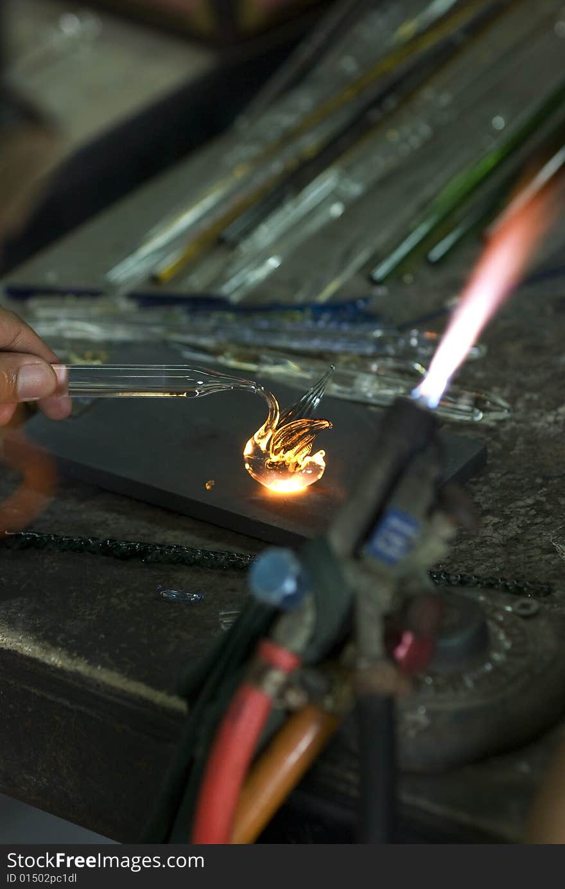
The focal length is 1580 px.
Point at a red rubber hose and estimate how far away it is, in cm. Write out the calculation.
Location: (235, 751)
Endpoints: (200, 844), (275, 643)
Size in pixels = sqrt((275 - 200)^2 + (844 - 643)^2) = 215 px
Actual size ≈ 7.5 cm
Distance = focal length * actual size / size in pixels = 1580 * 7.5 / 215 = 55.1 cm
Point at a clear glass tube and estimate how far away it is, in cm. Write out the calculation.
Location: (147, 380)
Endpoints: (58, 377), (269, 393)
Size in pixels = sqrt((269 - 58)^2 + (393 - 377)^2) = 212 px
Actual size ≈ 10.6 cm
Distance = focal length * actual size / size in pixels = 1580 * 10.6 / 212 = 79.0 cm
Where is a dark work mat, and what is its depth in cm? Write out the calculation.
Location: (214, 452)
Endpoints: (32, 438), (473, 473)
Size in pixels = sqrt((473 - 32)^2 + (473 - 438)^2) = 442 px
Actual size ≈ 22.0 cm
Distance = focal length * actual size / size in pixels = 1580 * 22.0 / 442 = 78.6 cm
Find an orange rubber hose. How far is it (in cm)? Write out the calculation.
Location: (280, 770)
Endpoints: (232, 843), (321, 709)
Size in pixels = sqrt((321 - 232)^2 + (843 - 709)^2) = 161 px
Actual size ≈ 6.0 cm
Distance = focal length * actual size / size in pixels = 1580 * 6.0 / 161 = 58.9 cm
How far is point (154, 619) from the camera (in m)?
0.701
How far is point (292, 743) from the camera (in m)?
0.588
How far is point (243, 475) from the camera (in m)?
0.769
